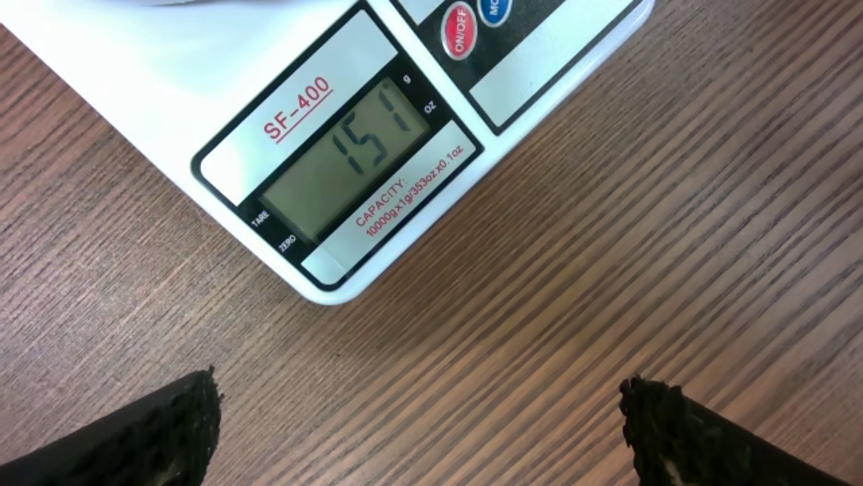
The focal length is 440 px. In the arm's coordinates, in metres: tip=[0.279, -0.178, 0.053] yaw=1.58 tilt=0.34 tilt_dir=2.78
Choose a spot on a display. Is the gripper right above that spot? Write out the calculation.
Display: at (358, 149)
Spot straight below the gripper: (407, 309)
Gap right in the image ≈ -0.016 m
Gap up in the image ≈ 0.055 m
Image right, in the arm's axes = (cos(yaw), sin(yaw)) = (cos(1.58), sin(1.58)) = (-0.009, 1.000)
Image up, in the arm's axes = (-sin(yaw), cos(yaw)) = (-1.000, -0.009)
Move = gap right · image right + gap up · image up = -0.016 · (-0.009, 1.000) + 0.055 · (-1.000, -0.009) = (-0.055, -0.016) m
Goal = tip + move = (0.279, -0.178) + (-0.055, -0.016) = (0.224, -0.194) m
Length of the move = √((-0.055)² + (-0.016)²) = 0.057 m
Lined up (within 0.02 m)? 0.057 ≥ 0.02, so no
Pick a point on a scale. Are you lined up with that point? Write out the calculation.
Scale: at (325, 114)
Spot straight below the gripper: (407, 309)
Gap right in the image ≈ -0.025 m
Gap up in the image ≈ 0.065 m
Image right, in the arm's axes = (cos(yaw), sin(yaw)) = (cos(1.58), sin(1.58)) = (-0.009, 1.000)
Image up, in the arm's axes = (-sin(yaw), cos(yaw)) = (-1.000, -0.009)
Move = gap right · image right + gap up · image up = -0.025 · (-0.009, 1.000) + 0.065 · (-1.000, -0.009) = (-0.065, -0.026) m
Goal = tip + move = (0.279, -0.178) + (-0.065, -0.026) = (0.214, -0.204) m
Length of the move = √((-0.065)² + (-0.026)²) = 0.070 m
Lined up (within 0.02 m)? 0.070 ≥ 0.02, so no
